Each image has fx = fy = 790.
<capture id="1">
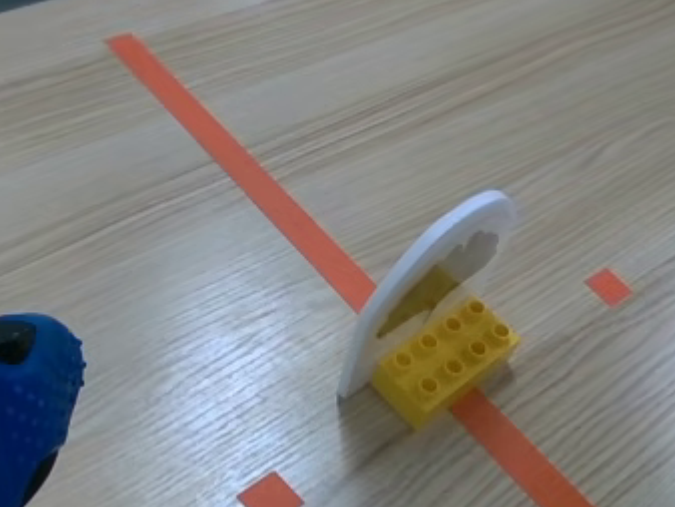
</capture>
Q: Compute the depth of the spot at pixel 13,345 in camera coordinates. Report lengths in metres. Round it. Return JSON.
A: {"estimate_m": 0.10}
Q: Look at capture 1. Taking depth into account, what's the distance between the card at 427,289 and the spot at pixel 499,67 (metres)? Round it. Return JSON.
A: {"estimate_m": 0.26}
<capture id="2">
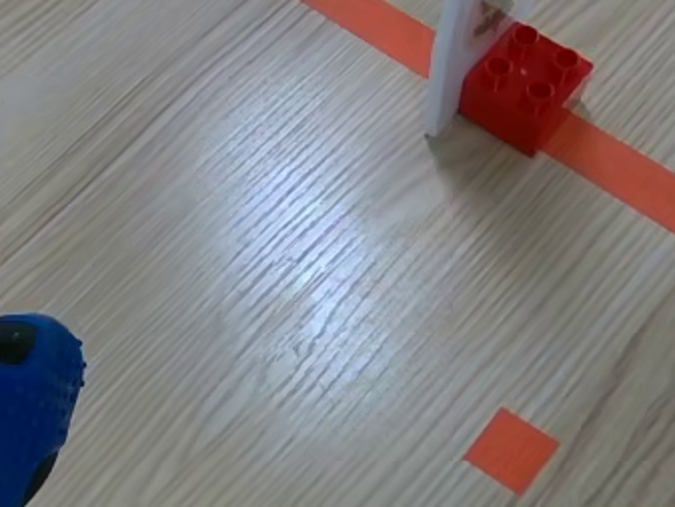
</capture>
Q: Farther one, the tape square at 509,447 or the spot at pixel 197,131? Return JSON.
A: {"estimate": "spot at pixel 197,131"}
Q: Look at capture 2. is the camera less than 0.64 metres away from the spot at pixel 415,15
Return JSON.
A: {"estimate": true}
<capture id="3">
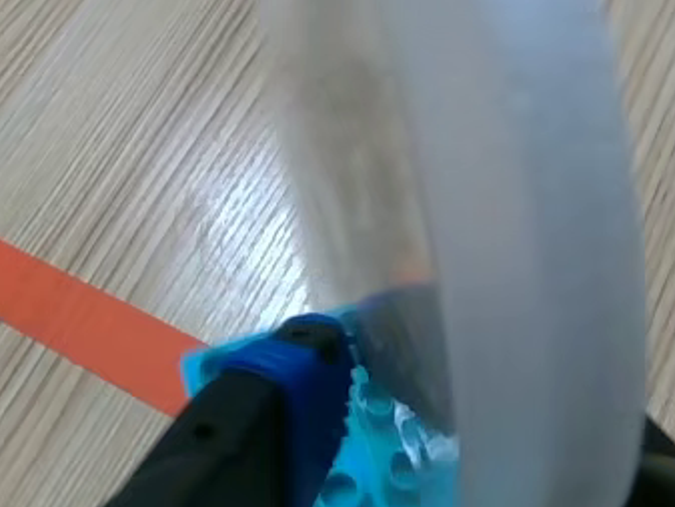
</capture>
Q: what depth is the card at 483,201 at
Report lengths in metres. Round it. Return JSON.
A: {"estimate_m": 0.06}
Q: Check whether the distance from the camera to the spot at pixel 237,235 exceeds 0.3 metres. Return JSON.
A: {"estimate": false}
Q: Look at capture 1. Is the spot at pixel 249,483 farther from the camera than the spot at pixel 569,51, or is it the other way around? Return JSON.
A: {"estimate": "spot at pixel 569,51"}
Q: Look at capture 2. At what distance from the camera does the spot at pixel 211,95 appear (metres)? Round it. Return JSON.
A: {"estimate_m": 0.29}
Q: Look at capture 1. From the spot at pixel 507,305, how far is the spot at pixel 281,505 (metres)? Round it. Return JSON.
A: {"estimate_m": 0.16}
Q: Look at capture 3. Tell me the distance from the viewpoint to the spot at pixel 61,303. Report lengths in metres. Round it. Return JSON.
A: {"estimate_m": 0.21}
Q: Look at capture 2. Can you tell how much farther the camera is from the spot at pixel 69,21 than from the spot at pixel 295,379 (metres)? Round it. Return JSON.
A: {"estimate_m": 0.08}
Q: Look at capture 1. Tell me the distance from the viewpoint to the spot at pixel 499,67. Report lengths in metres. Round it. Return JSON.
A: {"estimate_m": 0.53}
